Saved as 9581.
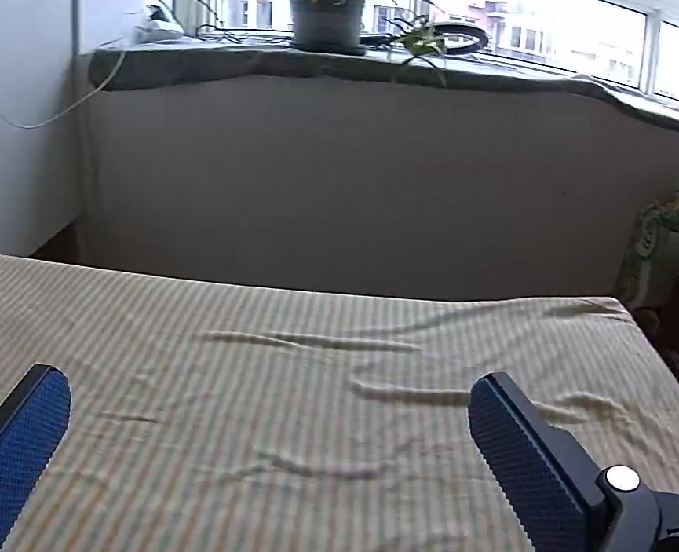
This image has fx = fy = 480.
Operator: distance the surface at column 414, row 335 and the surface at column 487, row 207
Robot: Just about 50 centimeters.
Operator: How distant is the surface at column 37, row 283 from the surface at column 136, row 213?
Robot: Around 48 centimeters.
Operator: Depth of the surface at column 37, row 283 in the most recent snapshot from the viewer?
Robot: 40 centimeters, roughly.
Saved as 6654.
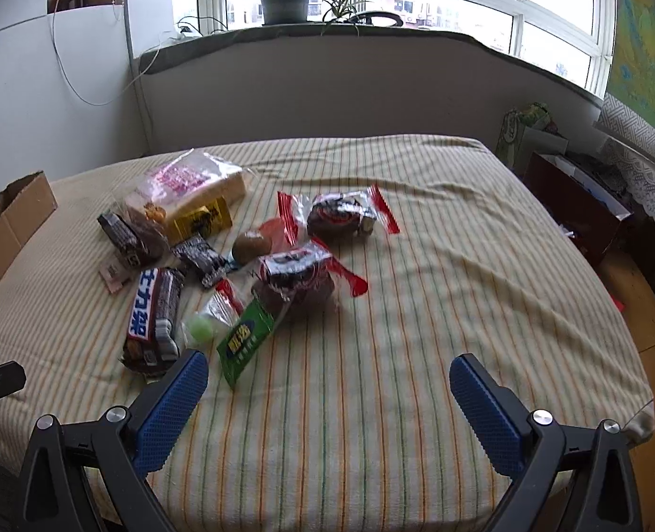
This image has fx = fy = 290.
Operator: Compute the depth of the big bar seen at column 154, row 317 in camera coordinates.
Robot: Its depth is about 14 centimeters.
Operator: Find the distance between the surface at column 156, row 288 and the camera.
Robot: Its depth is about 16 centimeters.
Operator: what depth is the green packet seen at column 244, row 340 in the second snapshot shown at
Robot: Looks like 13 centimeters.
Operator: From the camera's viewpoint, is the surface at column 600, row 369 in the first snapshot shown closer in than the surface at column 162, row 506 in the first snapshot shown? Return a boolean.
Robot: False
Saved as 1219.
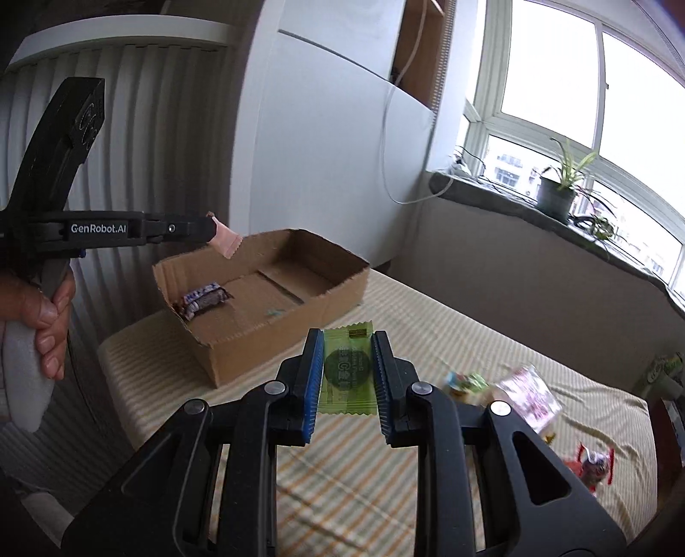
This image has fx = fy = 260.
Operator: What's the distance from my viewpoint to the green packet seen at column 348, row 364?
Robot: It's about 11 centimeters away.
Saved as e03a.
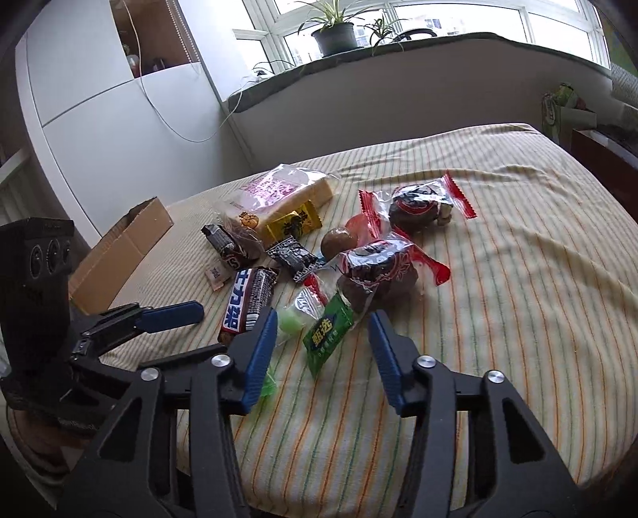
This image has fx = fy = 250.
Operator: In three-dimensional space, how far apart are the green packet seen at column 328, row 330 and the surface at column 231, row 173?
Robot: They're about 83 centimeters apart.
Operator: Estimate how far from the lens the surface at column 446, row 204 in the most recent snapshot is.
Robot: 16 centimeters, roughly.
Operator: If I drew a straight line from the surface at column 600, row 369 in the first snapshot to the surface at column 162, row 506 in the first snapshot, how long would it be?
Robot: About 35 centimeters.
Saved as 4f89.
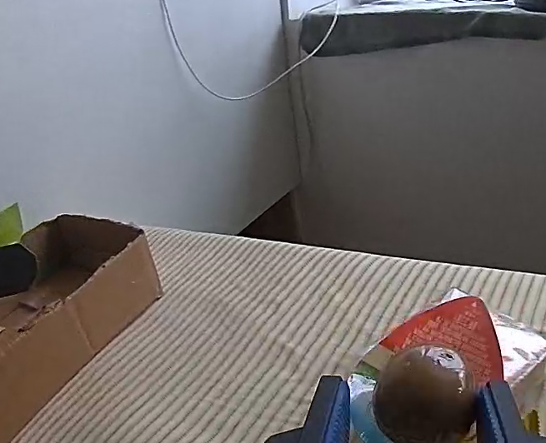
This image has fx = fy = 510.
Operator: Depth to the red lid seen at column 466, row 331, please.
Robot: 12 centimeters.
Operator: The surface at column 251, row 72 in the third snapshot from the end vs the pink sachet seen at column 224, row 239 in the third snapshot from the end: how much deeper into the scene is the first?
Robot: 10 centimeters, approximately.
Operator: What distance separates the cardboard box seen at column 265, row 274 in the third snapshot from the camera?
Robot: The camera is 40 centimeters from the cardboard box seen at column 265, row 274 in the third snapshot.
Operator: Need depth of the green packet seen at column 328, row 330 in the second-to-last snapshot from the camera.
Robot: The depth is 12 centimeters.
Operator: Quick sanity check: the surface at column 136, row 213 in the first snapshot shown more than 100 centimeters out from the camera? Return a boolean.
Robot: False
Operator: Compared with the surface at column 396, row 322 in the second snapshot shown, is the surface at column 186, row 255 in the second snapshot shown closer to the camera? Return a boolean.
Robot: False
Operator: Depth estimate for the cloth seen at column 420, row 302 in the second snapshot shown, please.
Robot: Maybe 18 centimeters.
